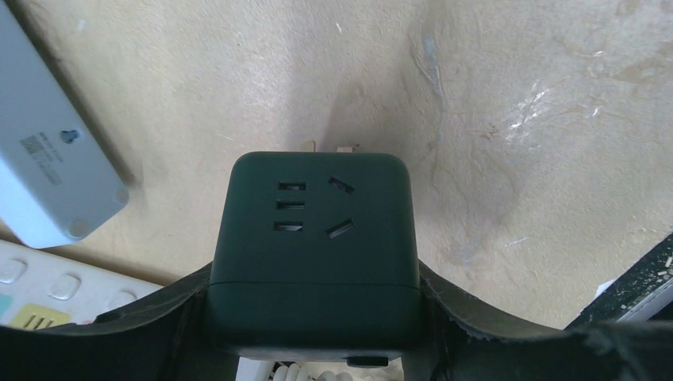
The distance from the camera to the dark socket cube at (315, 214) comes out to 3.6 in.
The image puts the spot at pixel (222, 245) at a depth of 3.5 in.
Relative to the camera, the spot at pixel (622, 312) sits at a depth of 7.7 in.
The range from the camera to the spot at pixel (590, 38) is 4.4 in.
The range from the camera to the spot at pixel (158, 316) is 2.8 in.
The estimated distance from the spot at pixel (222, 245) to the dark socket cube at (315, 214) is 1.0 in.
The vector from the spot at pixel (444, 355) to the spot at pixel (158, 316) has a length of 2.4 in.
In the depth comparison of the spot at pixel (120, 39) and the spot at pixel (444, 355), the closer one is the spot at pixel (444, 355).
